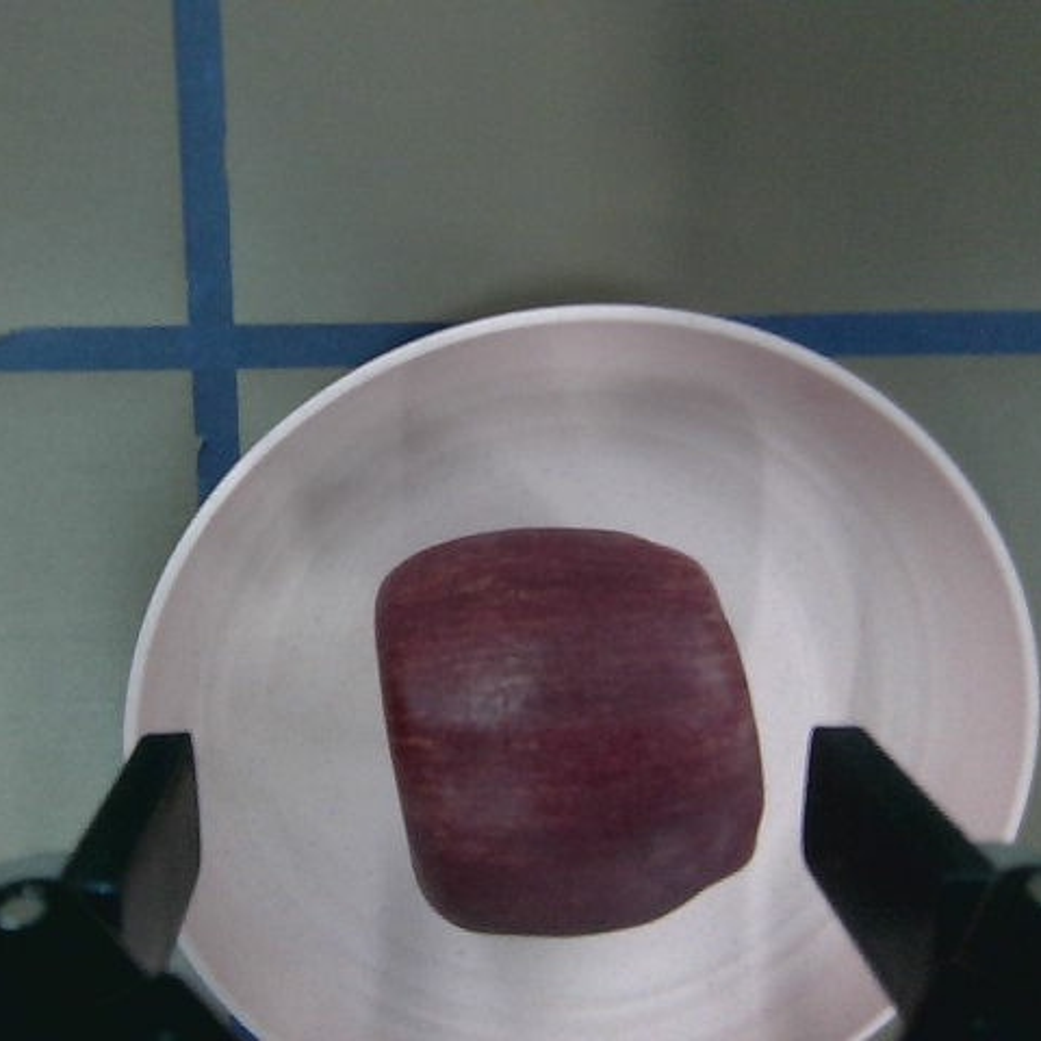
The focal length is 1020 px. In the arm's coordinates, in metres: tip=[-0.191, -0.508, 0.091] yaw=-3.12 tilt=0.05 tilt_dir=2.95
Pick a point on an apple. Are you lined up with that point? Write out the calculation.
Apple: pixel (564, 760)
Where the gripper would land: (496, 754)
Error right in the picture ≈ 0.011 m
Error up in the picture ≈ -0.001 m
Picture right, in the arm's axes = (cos(yaw), sin(yaw)) = (cos(-3.12), sin(-3.12)) = (-1.000, -0.022)
Picture up, in the arm's axes = (-sin(yaw), cos(yaw)) = (0.022, -1.000)
Move = error right · picture right + error up · picture up = 0.011 · (-1.000, -0.022) + (-0.001) · (0.022, -1.000) = (-0.011, 0.001) m
Target = tip + move = (-0.191, -0.508) + (-0.011, 0.001) = (-0.202, -0.507) m
Length of the move = √((-0.011)² + 0.001²) = 0.011 m
Lined up (within 0.02 m)? 0.011 < 0.02, so yes
